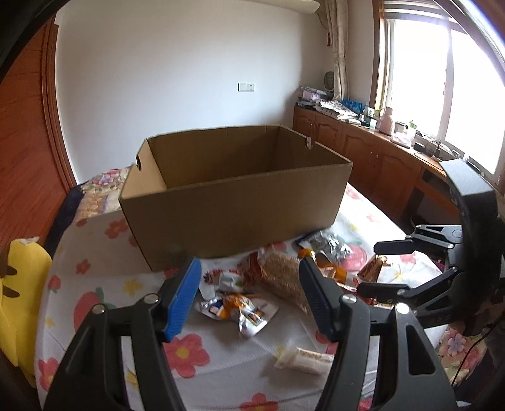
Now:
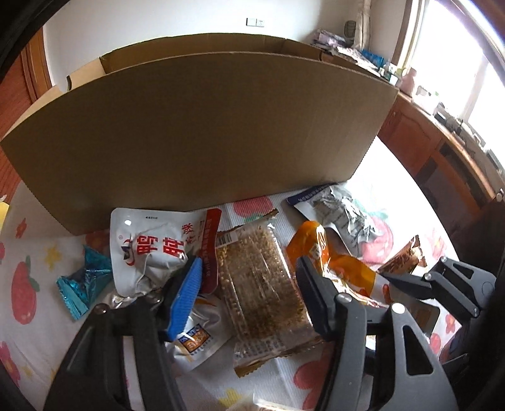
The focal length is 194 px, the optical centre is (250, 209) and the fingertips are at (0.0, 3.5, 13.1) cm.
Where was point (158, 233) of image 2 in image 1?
[224, 268]
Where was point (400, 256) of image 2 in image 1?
[369, 263]
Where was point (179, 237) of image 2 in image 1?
[236, 268]
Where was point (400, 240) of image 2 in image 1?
[370, 254]
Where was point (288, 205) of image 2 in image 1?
[295, 244]
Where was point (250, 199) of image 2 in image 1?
[273, 244]
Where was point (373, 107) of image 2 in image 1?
[336, 182]
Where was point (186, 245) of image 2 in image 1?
[241, 269]
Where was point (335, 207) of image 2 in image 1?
[322, 241]
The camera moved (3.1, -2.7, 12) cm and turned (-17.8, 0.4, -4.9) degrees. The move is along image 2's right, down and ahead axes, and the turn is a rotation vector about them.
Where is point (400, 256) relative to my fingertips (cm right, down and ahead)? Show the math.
In image 1: (369, 263)
Lens distortion: too large to triangulate
Estimated depth ≈ 13.4 cm
Right of the camera ≈ 13.6 cm
Down from the camera ≈ 4.2 cm
From the fingertips = (right, down, depth) - fingertips = (13.6, 4.2, 13.4) - (0.0, 3.5, 13.1) = (13.6, 0.7, 0.3) cm
If I closed now, would that point be between the fingertips? no
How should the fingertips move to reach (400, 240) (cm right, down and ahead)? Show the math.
In image 1: (370, 254)
Lens distortion: too large to triangulate
Estimated depth ≈ 16.3 cm
Right of the camera ≈ 16.3 cm
Down from the camera ≈ 3.3 cm
From the fingertips = (right, down, depth) - fingertips = (16.3, 3.3, 16.3) - (0.0, 3.5, 13.1) = (16.3, -0.2, 3.2) cm
If I closed now, would that point be between the fingertips? no
